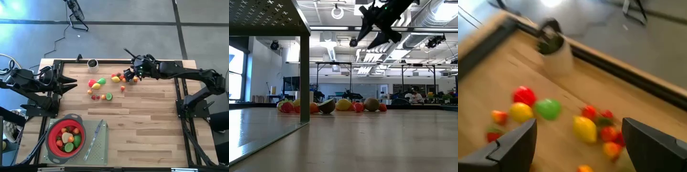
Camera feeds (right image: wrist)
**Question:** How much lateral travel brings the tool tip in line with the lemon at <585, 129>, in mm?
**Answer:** Right: 24 millimeters.

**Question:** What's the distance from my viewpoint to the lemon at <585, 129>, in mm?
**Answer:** Approx. 316 millimeters.

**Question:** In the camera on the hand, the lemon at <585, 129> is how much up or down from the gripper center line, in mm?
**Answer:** Down: 115 millimeters.

